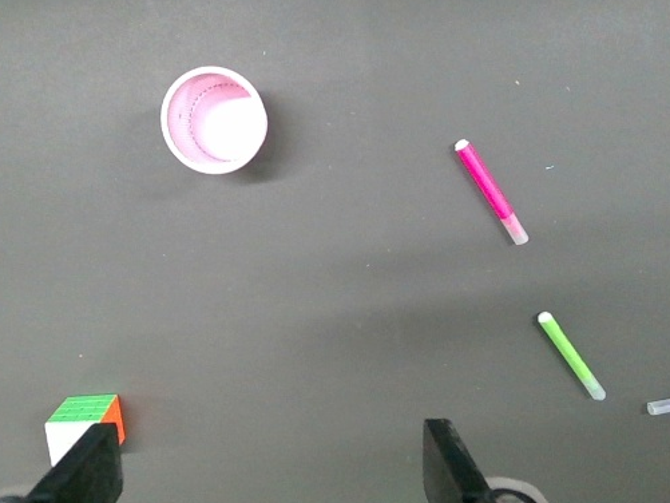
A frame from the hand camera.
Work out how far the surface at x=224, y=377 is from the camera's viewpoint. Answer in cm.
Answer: 59.7 cm
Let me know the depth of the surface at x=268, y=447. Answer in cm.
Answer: 62.1 cm
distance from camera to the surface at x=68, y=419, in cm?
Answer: 53.8 cm
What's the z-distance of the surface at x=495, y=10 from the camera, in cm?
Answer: 52.9 cm
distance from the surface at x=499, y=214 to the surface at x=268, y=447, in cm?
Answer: 38.2 cm
